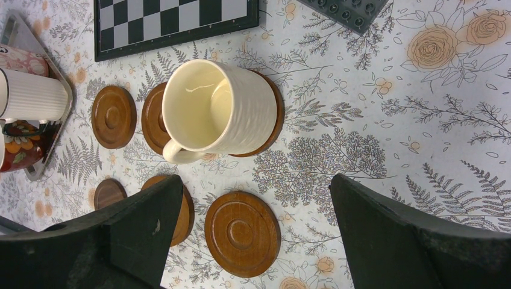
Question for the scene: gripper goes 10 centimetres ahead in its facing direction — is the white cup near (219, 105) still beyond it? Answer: yep
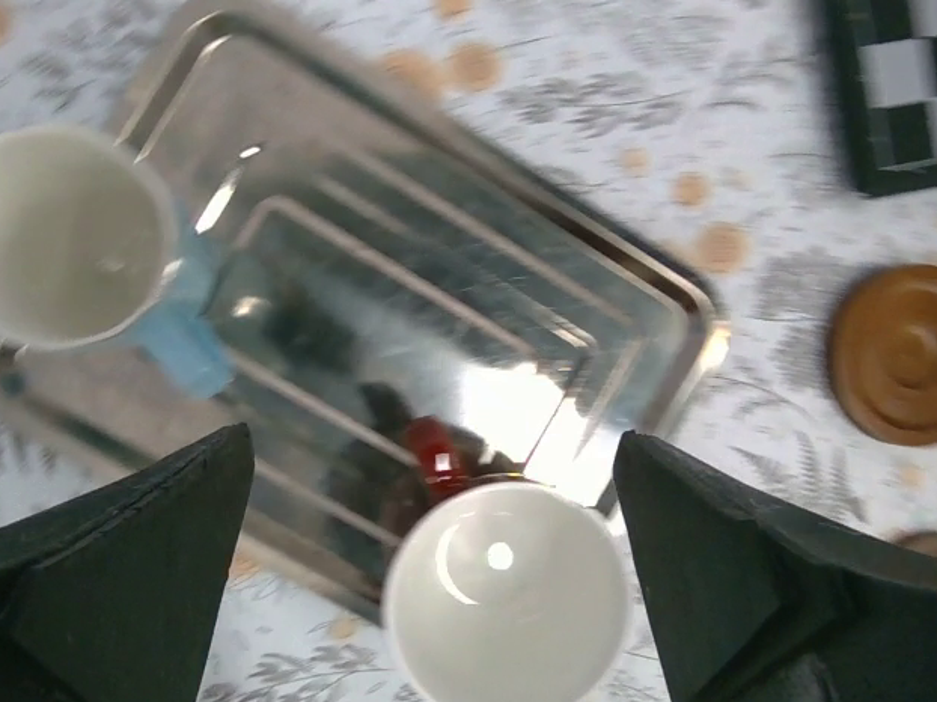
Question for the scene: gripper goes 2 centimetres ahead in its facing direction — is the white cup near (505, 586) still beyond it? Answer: yep
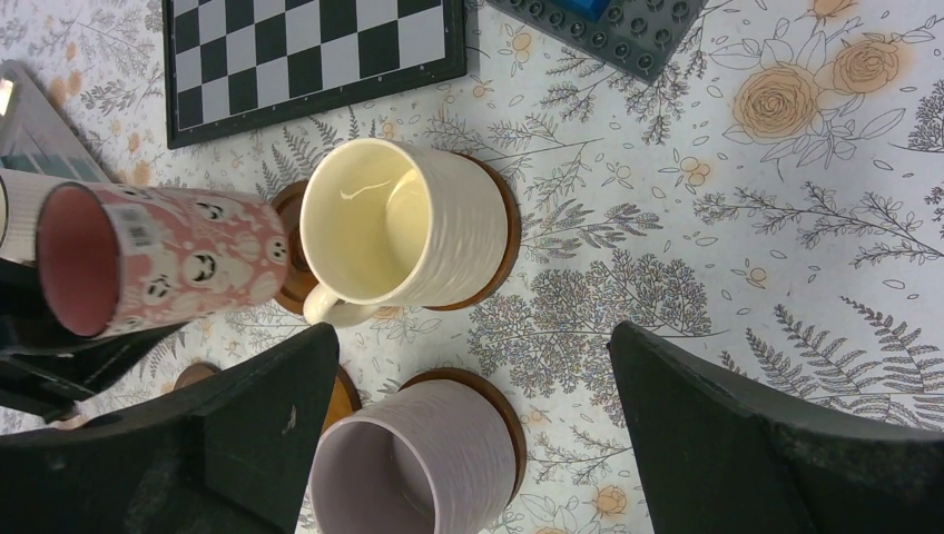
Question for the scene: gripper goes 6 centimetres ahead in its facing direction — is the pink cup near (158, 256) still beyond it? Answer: yep
